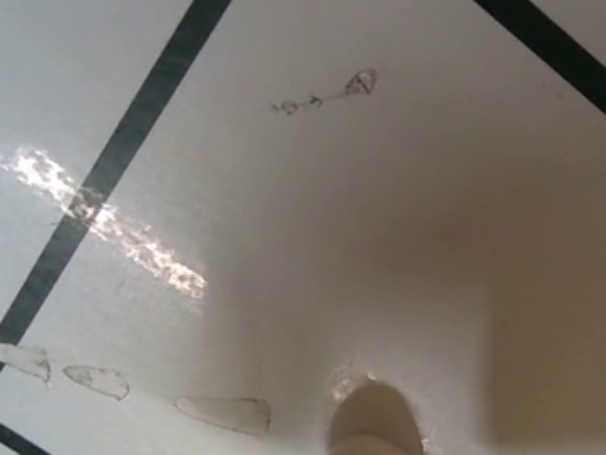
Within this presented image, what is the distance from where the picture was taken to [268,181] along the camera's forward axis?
0.294ft

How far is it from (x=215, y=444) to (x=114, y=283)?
0.031 meters

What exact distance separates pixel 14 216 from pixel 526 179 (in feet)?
0.234

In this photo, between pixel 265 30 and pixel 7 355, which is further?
pixel 7 355

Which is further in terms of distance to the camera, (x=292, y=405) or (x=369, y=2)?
(x=292, y=405)

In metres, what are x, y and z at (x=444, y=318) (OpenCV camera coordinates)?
(0.020, 0.013, 0.092)

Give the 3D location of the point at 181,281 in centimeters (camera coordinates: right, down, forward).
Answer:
(-1.7, 0.8, 9.7)

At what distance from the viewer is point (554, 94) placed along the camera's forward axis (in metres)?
0.080

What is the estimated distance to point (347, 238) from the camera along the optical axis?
9.1cm

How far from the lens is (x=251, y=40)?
8.4cm

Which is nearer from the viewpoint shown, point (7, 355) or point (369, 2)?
point (369, 2)

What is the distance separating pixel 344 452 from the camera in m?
0.099

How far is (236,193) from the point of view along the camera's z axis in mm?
91

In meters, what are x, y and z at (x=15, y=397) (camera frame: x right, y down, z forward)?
(-0.047, 0.028, 0.109)

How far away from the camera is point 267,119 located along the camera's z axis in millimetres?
87

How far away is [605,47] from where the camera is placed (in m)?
0.077

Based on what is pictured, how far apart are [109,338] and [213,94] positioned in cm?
4.1

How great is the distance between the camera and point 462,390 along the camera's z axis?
9.6 centimetres

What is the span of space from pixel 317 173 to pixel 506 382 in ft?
0.135

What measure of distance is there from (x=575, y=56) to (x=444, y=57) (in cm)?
1.5
